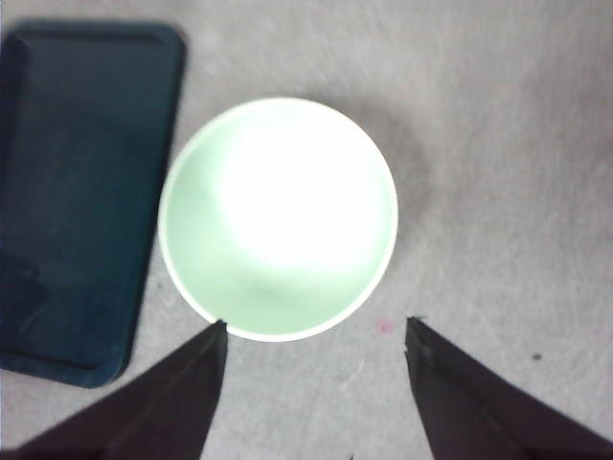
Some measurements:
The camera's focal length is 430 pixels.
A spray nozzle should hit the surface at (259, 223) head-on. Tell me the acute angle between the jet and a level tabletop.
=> 88 deg
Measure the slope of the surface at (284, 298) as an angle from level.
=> 58 deg
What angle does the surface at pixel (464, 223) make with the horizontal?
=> 0 deg
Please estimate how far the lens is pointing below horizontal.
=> 78 deg
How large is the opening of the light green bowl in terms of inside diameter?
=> 0.129 m
